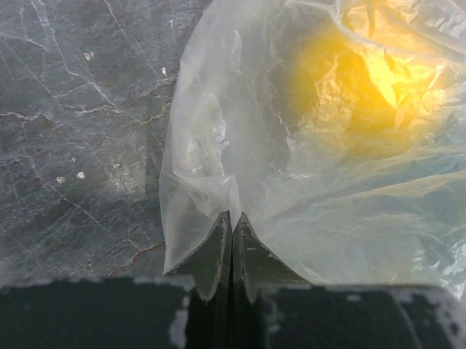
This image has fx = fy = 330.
Which side should I shove the yellow fruit at (x=365, y=88) from, right or left, so it slides out of the frame across the more distant side edge?

right

If this picture were projected onto a translucent screen, which side would the bag at (x=360, y=131) be on for someone watching from behind it: right or left?

left

